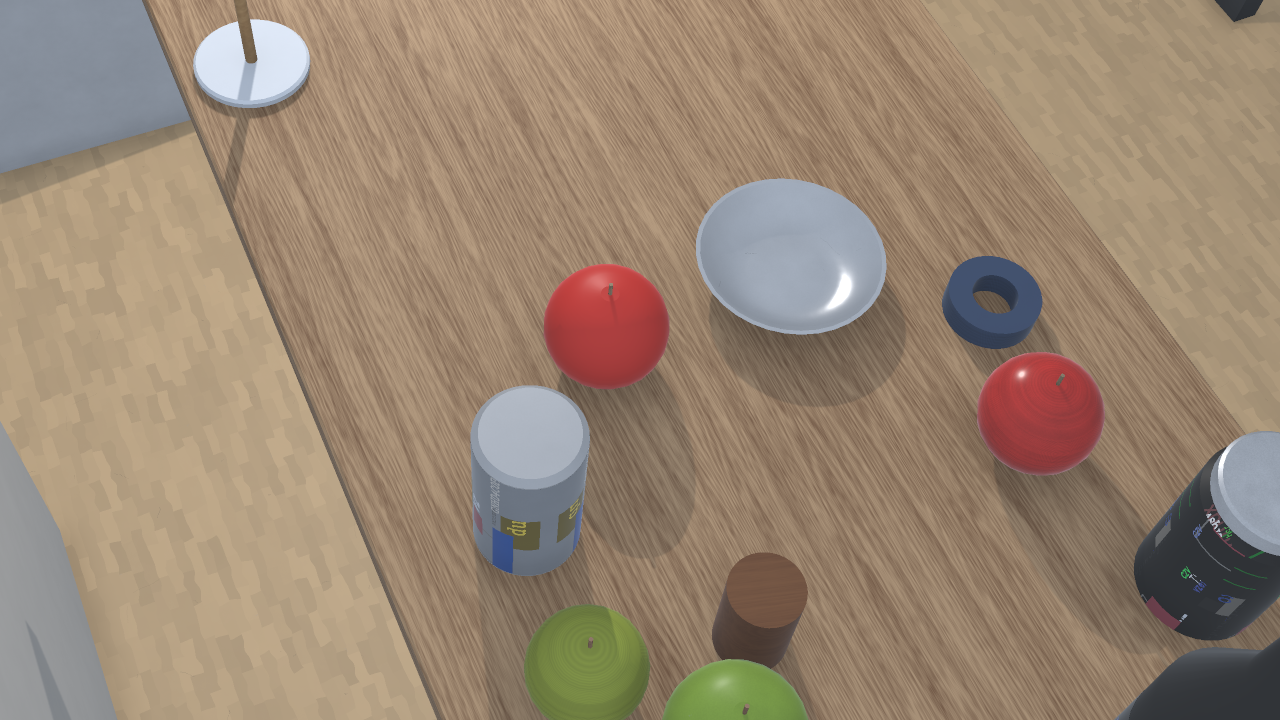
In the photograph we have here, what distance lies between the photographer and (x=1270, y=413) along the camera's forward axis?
2.17m

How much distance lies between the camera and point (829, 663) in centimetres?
91.9

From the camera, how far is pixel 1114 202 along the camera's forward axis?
2351 millimetres

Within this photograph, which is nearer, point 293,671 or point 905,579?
point 905,579

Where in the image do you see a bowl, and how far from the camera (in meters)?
(791,256), 1.074 meters

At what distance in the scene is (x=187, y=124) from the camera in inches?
90.14

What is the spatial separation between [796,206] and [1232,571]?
0.39 m

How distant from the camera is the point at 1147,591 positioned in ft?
3.10

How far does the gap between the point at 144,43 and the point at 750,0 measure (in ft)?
3.98

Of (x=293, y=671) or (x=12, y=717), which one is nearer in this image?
(x=12, y=717)

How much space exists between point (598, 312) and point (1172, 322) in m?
1.51

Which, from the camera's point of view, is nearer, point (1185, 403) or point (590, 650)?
point (590, 650)

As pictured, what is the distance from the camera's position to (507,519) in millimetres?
869

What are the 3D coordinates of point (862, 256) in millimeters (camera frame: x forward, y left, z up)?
(1067, -154, 72)

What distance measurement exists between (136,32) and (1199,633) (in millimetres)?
1682

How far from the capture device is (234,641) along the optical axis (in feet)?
6.13

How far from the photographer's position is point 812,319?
1.04m

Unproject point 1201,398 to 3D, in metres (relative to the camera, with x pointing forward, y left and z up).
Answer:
(1.042, -0.381, -0.026)
